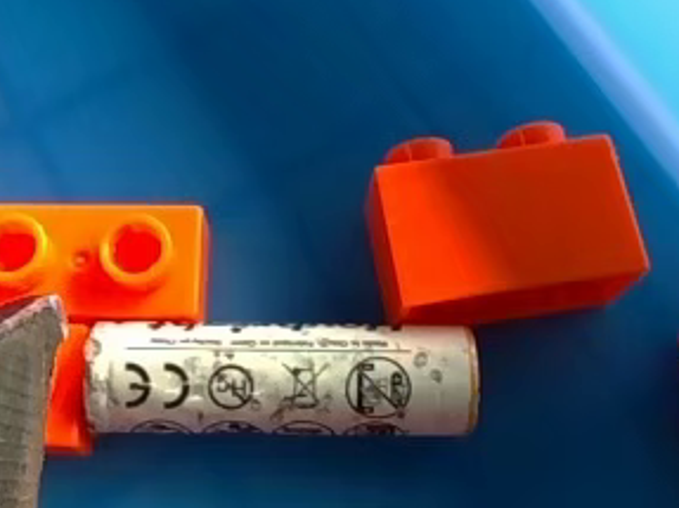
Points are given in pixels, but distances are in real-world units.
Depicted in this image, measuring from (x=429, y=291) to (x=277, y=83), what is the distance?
0.133ft

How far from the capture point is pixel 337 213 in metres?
0.128

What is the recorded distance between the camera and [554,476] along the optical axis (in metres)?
0.115

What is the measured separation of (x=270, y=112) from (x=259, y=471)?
0.164 ft

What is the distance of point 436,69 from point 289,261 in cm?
3.6

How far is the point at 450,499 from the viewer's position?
0.374 feet

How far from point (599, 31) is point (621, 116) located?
13mm

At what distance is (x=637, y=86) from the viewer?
133mm

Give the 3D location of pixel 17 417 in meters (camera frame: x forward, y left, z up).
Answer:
(0.085, 0.030, -0.015)

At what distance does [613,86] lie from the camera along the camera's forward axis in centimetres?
13.3

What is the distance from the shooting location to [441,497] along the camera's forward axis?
0.114 m

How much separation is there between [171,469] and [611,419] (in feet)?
0.179

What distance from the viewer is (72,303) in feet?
0.377

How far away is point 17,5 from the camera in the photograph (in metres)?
0.136

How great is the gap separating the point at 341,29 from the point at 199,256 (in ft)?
0.139

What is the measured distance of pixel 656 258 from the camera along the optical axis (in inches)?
4.97

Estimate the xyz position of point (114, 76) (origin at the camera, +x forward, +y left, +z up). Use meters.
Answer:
(0.133, 0.032, 0.026)

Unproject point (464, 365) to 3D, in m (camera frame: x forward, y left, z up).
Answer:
(0.111, -0.015, -0.013)
